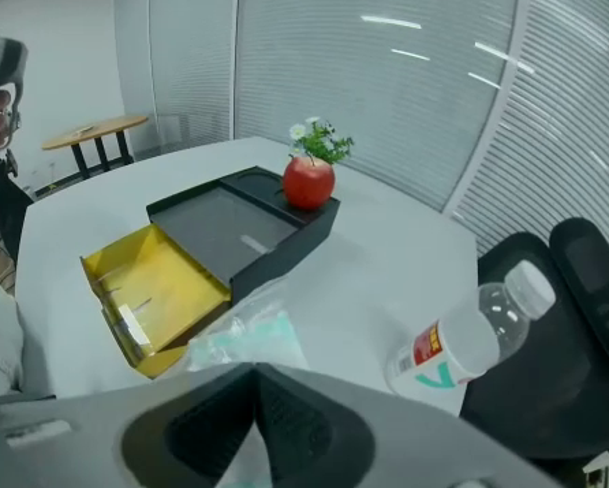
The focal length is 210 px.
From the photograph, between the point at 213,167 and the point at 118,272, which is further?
the point at 213,167

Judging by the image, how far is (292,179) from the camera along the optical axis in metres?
0.297

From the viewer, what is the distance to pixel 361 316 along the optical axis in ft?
0.953

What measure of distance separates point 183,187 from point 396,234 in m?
0.537

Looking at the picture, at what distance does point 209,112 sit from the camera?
1.108m

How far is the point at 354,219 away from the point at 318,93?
1.991ft

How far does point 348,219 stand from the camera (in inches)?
19.41

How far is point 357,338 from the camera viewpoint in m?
0.262

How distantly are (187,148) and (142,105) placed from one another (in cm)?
95.5

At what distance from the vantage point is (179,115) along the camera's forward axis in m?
1.271

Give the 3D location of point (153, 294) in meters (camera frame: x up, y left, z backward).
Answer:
(-0.068, 0.201, -0.224)

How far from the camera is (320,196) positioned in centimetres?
30.2

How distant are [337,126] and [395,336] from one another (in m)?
0.783

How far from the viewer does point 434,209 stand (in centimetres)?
72.2

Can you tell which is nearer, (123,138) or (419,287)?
(419,287)

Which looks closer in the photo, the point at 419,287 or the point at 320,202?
the point at 320,202

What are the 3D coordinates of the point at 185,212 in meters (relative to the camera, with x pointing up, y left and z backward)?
(0.052, 0.182, -0.282)
